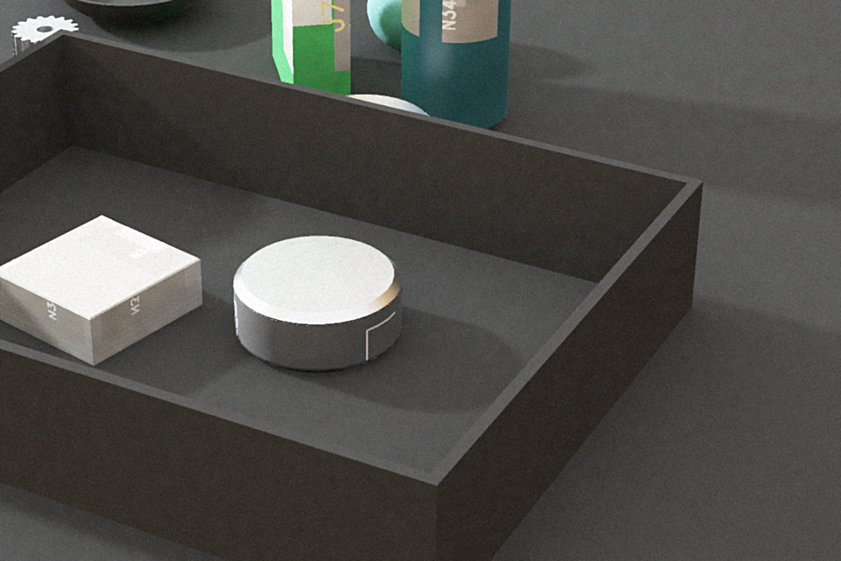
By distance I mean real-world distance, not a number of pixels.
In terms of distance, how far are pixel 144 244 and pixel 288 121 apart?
0.412 feet

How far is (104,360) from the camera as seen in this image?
1.049m

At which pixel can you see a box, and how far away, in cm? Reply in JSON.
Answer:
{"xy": [98, 289], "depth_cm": 105.3}

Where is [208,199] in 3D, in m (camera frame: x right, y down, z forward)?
(-0.121, -0.046, 1.197)

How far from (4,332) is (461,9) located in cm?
34.1

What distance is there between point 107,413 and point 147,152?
13.67 inches

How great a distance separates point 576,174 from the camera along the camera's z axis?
3.595 ft

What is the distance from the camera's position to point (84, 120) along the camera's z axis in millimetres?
1241

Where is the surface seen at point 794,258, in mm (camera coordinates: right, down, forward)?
(206, -12, 1153)

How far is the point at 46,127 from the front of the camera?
122.6cm

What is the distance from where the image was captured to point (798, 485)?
3.179 ft

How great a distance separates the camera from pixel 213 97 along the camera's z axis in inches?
46.74

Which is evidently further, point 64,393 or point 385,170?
point 385,170

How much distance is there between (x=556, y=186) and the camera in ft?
3.625

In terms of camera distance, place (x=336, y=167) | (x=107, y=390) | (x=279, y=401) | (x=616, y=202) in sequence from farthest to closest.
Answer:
(x=336, y=167) > (x=616, y=202) > (x=279, y=401) > (x=107, y=390)

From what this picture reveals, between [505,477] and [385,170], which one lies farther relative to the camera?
[385,170]

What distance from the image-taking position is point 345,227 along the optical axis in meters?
1.171

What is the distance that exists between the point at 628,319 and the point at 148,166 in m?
0.352
